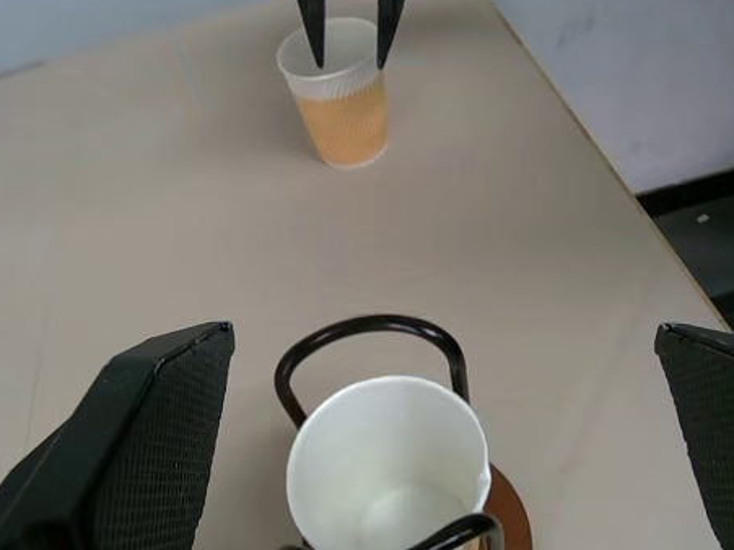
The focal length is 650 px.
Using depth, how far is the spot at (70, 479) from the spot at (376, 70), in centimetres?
38.7
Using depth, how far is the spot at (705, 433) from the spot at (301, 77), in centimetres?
36.3
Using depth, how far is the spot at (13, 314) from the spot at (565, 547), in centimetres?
36.9
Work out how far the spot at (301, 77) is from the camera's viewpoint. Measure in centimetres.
40.9
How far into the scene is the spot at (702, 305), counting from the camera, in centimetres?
33.3
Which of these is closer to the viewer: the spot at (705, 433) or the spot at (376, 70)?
spot at (705, 433)
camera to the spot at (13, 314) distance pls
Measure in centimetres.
42.8
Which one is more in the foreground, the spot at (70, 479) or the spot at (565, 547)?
spot at (70, 479)
